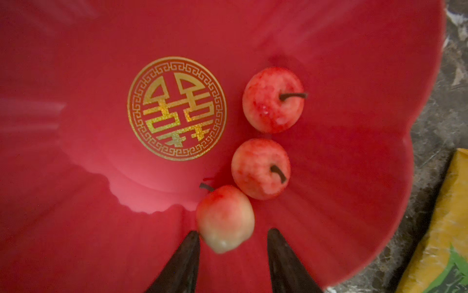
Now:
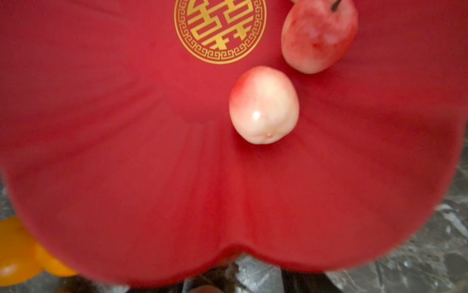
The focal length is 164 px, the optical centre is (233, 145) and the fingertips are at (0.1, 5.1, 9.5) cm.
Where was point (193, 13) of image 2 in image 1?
[151, 103]
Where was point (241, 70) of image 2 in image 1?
[196, 169]
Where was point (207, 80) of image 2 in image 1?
[159, 174]
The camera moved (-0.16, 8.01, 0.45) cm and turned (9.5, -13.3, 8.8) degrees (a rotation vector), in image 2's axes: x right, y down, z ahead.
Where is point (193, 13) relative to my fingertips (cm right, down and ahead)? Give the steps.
Match in image 1: (151, 103)
Lens distortion: small
Corrected for the turn = (151, 103) rotated by (-9.5, 13.3, -8.8) degrees = (193, 142)
Disparity in y = 142 - 13 = 129 px
Pixels from centre = 142 - 145 = -3 px
Depth = (focal length · move down - pixels from centre · move ahead) / disparity = (164 · 8.01 - (-3) · 0.45) / 129 = (1313.64 - (-1.35)) / 129 = 1314.99 / 129 = 10.2 cm
Right of the camera ≈ -2.5 cm
Down from the camera ≈ -7.7 cm
Offset = (right, down, depth) - fingertips = (-2.5, -7.7, 10.2) - (0.1, 5.1, 9.5) = (-2.6, -12.8, 0.7) cm
Between the fingers? no
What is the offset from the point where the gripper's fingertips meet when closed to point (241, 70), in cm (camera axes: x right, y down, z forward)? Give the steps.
Match in image 1: (196, 169)
Lens distortion: small
Corrected for the turn = (196, 169) rotated by (-9.5, 13.3, -8.8) degrees = (240, 199)
Disparity in y = 199 - 70 = 129 px
Pixels from centre = 199 - 145 = 54 px
Depth = (focal length · move down - pixels from centre · move ahead) / disparity = (164 · 8.01 - 54 · 0.45) / 129 = (1313.64 - 24.3) / 129 = 1289.34 / 129 = 10.0 cm
Right of the camera ≈ 0.5 cm
Down from the camera ≈ -4.3 cm
Offset = (right, down, depth) - fingertips = (0.5, -4.3, 10.0) - (0.1, 5.1, 9.5) = (0.4, -9.4, 0.5) cm
Between the fingers? no
